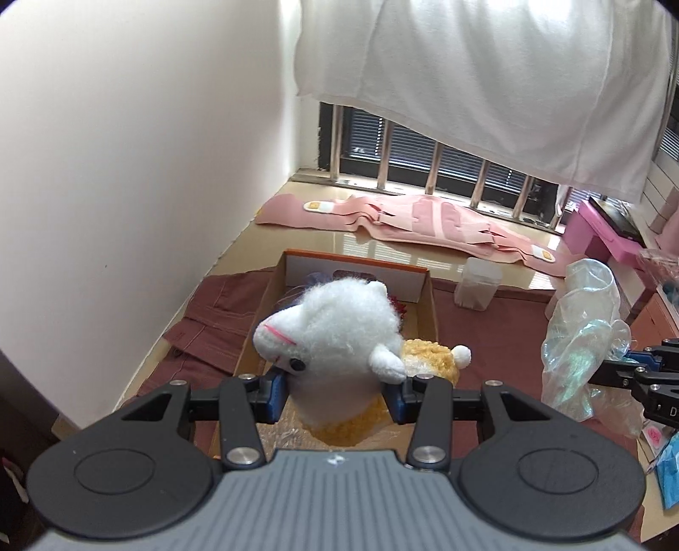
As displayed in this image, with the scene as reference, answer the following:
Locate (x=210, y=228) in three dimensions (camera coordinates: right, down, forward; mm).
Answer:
(-226, -102, 529)

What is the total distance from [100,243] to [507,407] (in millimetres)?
389

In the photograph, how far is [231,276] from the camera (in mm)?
517

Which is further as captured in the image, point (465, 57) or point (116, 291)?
point (465, 57)

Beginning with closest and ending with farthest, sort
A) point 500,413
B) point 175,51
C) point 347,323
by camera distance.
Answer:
point 500,413, point 347,323, point 175,51

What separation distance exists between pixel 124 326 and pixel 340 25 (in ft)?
2.23

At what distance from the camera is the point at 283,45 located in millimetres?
579

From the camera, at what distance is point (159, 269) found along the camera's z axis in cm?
40.8

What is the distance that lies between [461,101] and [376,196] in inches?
13.17

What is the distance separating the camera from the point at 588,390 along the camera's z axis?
14.1 centimetres

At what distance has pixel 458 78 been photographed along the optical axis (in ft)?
1.79

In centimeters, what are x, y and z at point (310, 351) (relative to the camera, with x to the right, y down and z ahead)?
(-1.0, 2.5, 11.8)

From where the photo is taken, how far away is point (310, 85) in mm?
598

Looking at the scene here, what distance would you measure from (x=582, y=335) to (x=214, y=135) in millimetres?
551

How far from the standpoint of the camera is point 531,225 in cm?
77.4

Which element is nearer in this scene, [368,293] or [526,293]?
[368,293]

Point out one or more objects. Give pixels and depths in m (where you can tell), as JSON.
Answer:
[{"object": "barred window", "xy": [425, 165]}, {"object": "cardboard box", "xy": [418, 293], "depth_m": 0.500}]

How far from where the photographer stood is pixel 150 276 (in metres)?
0.39
